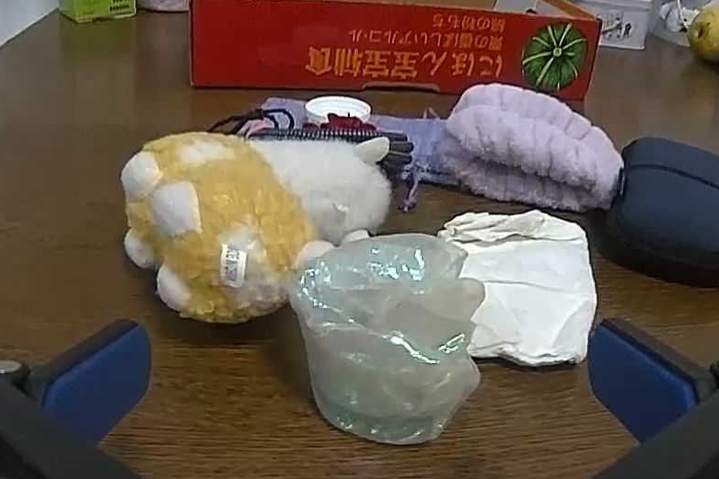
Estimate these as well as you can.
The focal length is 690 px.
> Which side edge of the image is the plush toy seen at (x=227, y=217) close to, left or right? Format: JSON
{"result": "left"}
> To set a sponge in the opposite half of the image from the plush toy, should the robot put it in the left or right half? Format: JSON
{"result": "right"}
